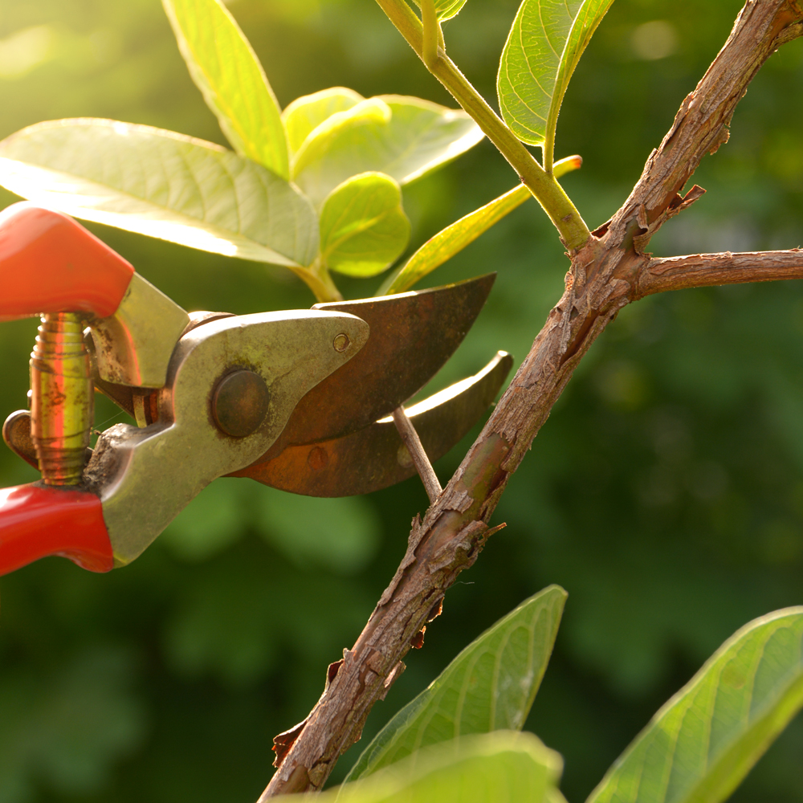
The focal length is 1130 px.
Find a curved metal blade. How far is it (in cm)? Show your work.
Position in the image: (385, 443)
Endpoints: (230, 474), (512, 364)
Apparent span = sqrt((512 - 230)^2 + (474 - 364)^2) = 303 px
Actual span: about 6.9 cm
Distance = focal length * actual span / apparent span = 1130 * 6.9 / 303 = 25.7 cm
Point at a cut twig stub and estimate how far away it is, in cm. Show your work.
Position in the image: (417, 454)
Endpoints: (397, 407), (437, 498)
Apparent span = sqrt((437 - 397)^2 + (498 - 407)^2) = 99 px
Actual span: about 2.2 cm
Distance = focal length * actual span / apparent span = 1130 * 2.2 / 99 = 25.1 cm
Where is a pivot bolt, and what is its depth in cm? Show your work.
Position in the image: (240, 403)
Endpoints: (232, 437), (249, 371)
Apparent span = sqrt((249 - 232)^2 + (437 - 371)^2) = 68 px
Actual span: about 1.3 cm
Distance = focal length * actual span / apparent span = 1130 * 1.3 / 68 = 21.6 cm
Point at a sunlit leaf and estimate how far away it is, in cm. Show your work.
Position in the image: (476, 685)
Endpoints: (348, 780), (564, 601)
Apparent span = sqrt((564 - 348)^2 + (780 - 601)^2) = 281 px
Actual span: about 5.2 cm
Distance = focal length * actual span / apparent span = 1130 * 5.2 / 281 = 20.9 cm
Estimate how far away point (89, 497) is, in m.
0.210
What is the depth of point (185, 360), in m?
0.216
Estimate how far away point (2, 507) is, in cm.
20.4
